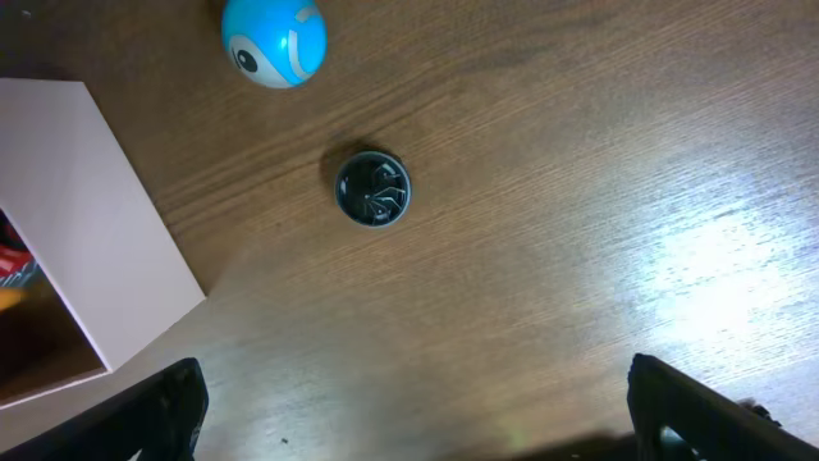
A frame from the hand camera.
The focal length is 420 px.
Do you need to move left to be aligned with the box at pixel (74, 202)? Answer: Yes.
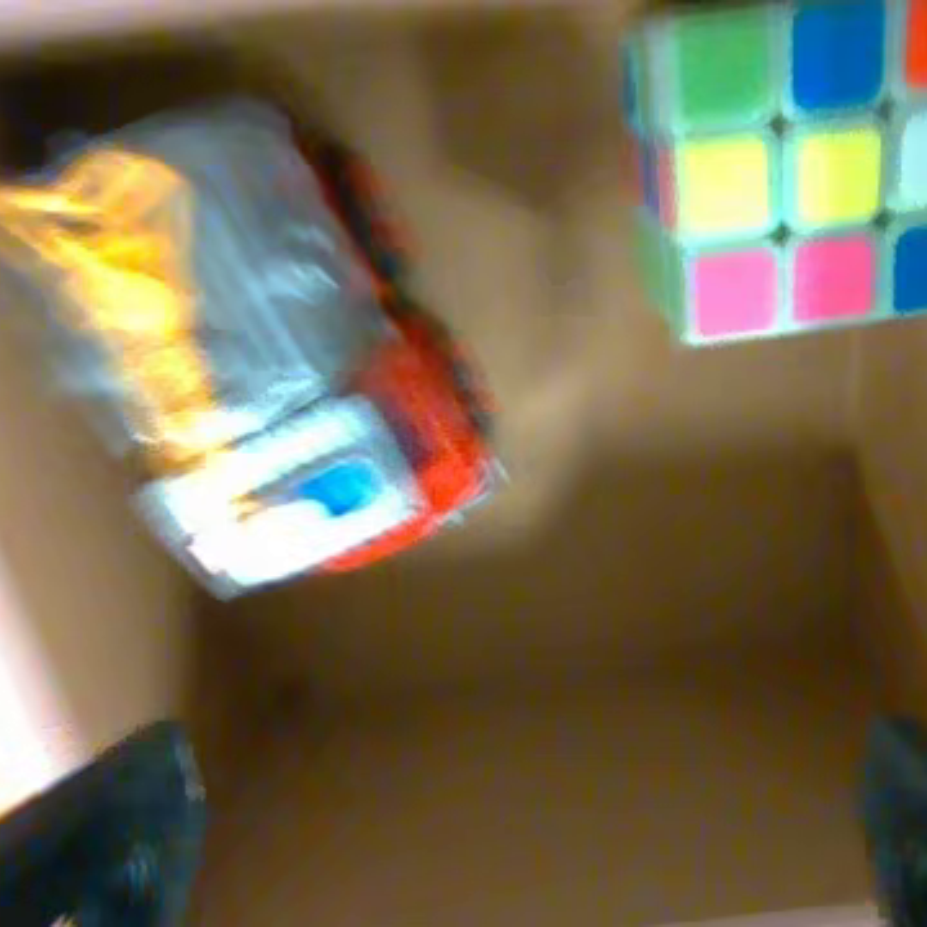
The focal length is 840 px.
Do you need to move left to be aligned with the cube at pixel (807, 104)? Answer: No.
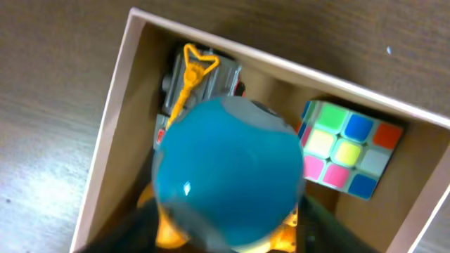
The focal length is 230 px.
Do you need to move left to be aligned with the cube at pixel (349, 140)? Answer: No.
